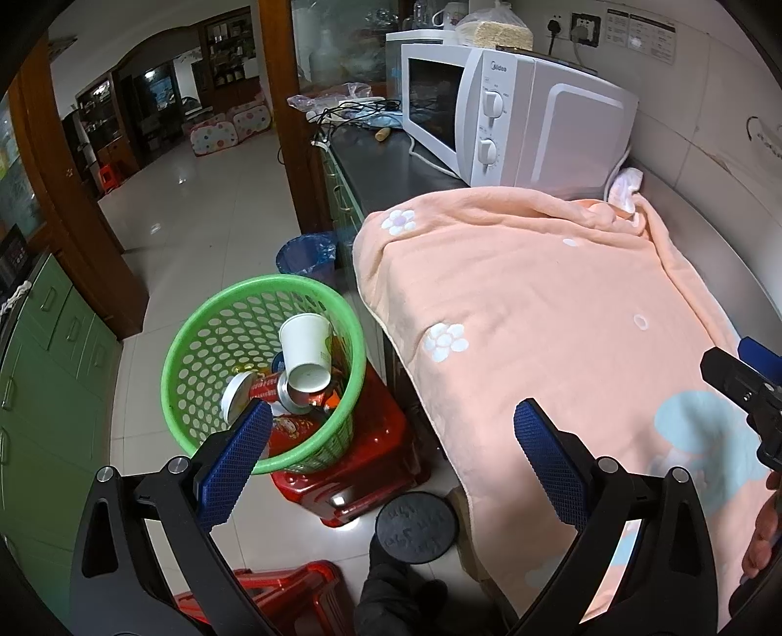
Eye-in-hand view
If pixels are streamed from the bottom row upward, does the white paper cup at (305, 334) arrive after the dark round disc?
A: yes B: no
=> A: yes
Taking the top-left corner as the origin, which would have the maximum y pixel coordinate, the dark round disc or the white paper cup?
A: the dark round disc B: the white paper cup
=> A: the dark round disc
